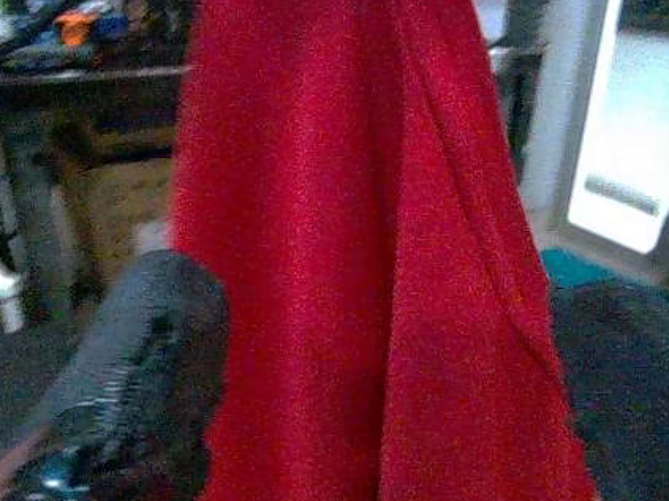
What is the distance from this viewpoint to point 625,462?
0.076 meters

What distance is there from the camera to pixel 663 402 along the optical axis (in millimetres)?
70

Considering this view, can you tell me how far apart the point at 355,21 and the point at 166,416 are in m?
0.110

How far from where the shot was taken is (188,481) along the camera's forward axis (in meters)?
0.073

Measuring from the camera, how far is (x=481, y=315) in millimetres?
147

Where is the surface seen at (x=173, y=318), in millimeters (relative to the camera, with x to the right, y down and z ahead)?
(-19, 8, 74)

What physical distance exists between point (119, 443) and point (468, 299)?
101 mm

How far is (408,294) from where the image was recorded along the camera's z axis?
14.7 centimetres

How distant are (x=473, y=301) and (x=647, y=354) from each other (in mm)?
72

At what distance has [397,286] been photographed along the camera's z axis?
0.148m

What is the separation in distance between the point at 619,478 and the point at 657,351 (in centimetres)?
1.6

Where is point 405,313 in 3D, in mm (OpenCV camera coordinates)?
(16, 15, 148)

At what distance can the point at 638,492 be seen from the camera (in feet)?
0.240

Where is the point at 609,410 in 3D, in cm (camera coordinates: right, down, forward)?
(3.4, 2.0, 8.0)

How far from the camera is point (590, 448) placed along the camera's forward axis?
0.279 feet

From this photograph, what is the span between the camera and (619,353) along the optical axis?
0.080m
